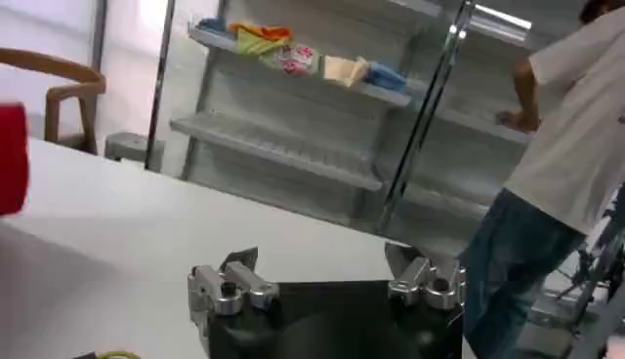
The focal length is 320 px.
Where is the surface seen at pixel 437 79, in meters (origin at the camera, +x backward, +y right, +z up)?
(-1.120, 0.423, 0.369)

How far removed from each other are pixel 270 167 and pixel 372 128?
0.552 m

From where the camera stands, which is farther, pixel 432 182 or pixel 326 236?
pixel 432 182

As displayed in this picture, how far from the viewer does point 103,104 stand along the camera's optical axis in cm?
186.7

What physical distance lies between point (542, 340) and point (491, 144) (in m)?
0.989

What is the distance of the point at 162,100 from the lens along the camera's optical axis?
1193 mm

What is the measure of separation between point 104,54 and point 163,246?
1861 millimetres

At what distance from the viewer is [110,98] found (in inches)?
72.89

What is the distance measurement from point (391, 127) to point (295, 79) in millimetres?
514

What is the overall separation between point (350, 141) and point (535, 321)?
1204mm

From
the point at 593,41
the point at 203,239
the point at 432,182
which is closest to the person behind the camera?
the point at 203,239

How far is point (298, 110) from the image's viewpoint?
1.608m

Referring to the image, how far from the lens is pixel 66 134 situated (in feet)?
4.791

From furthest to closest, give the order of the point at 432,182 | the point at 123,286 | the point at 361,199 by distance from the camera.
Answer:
1. the point at 361,199
2. the point at 432,182
3. the point at 123,286

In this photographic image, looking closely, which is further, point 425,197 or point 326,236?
point 425,197

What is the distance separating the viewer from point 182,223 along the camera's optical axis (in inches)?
19.38

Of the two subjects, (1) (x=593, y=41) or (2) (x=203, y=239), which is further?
(1) (x=593, y=41)

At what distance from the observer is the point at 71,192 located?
1.574 feet

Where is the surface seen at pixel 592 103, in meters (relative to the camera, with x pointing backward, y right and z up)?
(-0.877, 0.757, 0.225)

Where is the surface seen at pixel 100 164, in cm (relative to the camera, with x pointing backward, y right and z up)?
(-59.5, -40.2, 4.0)

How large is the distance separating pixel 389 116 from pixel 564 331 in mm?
1286

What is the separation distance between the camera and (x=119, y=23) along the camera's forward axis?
5.683 ft

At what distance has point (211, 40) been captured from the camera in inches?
47.86
